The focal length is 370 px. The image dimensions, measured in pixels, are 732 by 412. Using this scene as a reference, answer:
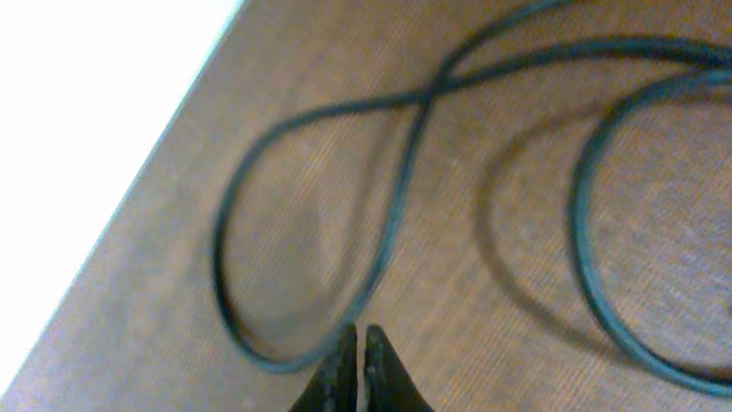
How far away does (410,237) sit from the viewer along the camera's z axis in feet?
0.534

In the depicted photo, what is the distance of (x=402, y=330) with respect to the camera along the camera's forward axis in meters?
0.153

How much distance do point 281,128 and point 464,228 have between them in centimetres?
12.3

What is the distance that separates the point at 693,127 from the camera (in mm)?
127

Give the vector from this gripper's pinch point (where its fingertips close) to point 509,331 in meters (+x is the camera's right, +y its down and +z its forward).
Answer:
(0.054, 0.011, 0.040)

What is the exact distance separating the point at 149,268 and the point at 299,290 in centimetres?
11.9

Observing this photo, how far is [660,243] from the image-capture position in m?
0.122

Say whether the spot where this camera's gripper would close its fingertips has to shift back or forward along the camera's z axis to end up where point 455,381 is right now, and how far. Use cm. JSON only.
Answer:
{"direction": "forward", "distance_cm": 4.3}

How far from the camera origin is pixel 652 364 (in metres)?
0.114

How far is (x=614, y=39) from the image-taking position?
147 millimetres

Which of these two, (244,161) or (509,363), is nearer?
(509,363)

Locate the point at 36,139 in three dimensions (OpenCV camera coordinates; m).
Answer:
(-0.192, -0.039, 0.216)

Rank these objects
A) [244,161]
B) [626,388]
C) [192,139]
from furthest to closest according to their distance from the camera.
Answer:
[192,139], [244,161], [626,388]

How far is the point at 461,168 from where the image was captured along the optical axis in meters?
0.161

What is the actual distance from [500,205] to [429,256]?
0.117 feet

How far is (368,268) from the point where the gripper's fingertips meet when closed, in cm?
7.3

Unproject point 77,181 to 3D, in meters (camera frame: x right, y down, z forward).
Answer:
(-0.188, -0.016, 0.242)

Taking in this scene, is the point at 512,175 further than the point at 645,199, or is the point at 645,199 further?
the point at 512,175

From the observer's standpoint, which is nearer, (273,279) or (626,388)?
(626,388)

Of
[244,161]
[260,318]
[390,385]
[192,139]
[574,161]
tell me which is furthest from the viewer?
[192,139]

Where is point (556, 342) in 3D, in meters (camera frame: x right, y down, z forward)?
(0.067, 0.048, 0.127)

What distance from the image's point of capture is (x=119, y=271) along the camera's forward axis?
9.81 inches

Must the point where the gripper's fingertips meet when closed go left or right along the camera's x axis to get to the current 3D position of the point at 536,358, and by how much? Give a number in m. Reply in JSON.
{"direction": "right", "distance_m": 0.061}

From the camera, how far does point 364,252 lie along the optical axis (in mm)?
171

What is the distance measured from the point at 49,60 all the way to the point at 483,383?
271mm

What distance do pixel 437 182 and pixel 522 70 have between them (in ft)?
0.201

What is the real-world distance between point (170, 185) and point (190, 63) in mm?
88
